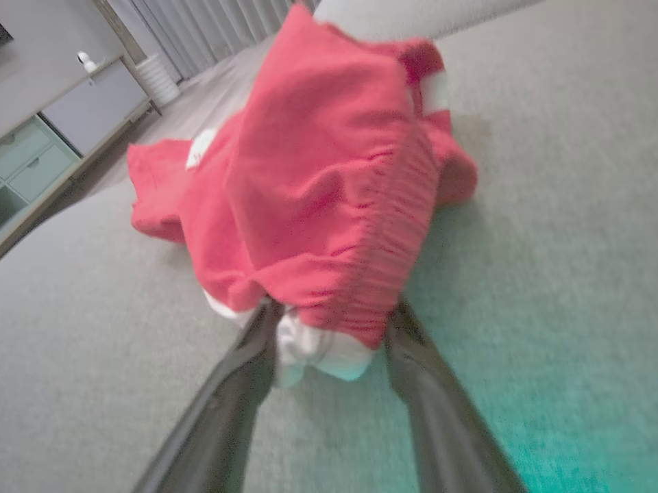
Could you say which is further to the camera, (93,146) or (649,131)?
(93,146)

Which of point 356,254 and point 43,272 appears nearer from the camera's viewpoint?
point 356,254

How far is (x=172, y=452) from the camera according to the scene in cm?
6.0

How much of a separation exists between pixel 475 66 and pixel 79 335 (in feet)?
0.981

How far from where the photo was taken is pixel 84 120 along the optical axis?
85.60 inches

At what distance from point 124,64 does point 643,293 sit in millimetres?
3260

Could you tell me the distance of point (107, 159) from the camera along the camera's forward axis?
8.092 ft

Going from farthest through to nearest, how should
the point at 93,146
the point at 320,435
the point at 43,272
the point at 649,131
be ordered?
the point at 93,146, the point at 43,272, the point at 649,131, the point at 320,435

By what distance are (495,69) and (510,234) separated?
136mm

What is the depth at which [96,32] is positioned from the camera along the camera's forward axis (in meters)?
2.702

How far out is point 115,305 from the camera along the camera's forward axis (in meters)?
0.205

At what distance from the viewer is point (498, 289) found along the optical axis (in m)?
0.111

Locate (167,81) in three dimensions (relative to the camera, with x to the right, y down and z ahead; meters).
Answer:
(-1.396, -1.425, 3.010)

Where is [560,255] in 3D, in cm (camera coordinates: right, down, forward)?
(7.6, 0.3, 10.9)

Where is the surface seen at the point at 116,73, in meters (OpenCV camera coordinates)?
(-1.530, -1.244, 2.482)

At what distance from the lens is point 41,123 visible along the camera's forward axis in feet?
6.310

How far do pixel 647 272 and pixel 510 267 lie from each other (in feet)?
0.119

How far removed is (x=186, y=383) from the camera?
0.461ft

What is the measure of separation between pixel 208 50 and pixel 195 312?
397.9 cm

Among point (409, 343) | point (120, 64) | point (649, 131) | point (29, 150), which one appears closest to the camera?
point (409, 343)

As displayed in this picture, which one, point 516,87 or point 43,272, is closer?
point 516,87

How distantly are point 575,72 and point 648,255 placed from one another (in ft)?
0.391

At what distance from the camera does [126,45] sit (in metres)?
2.897
